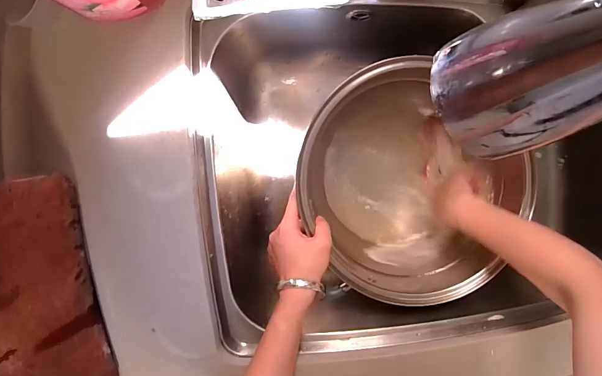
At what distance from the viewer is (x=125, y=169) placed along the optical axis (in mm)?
380

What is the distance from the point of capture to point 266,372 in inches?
13.59

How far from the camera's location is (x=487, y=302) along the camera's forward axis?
0.49 m

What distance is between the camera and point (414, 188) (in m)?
0.58

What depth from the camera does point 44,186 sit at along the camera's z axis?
1.084 ft

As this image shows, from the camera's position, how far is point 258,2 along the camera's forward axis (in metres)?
0.33

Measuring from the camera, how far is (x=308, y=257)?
41.1 centimetres

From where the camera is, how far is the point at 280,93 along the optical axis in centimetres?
57.9

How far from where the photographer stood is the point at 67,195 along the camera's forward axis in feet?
1.20
